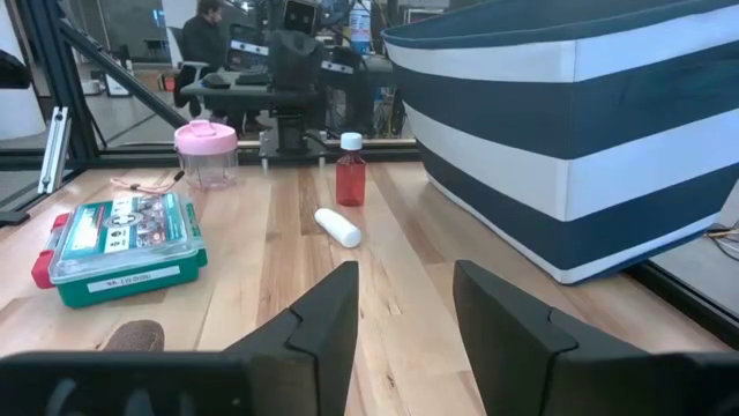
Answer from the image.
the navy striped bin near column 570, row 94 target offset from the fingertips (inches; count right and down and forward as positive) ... (5.5, -1.5, 7.8)
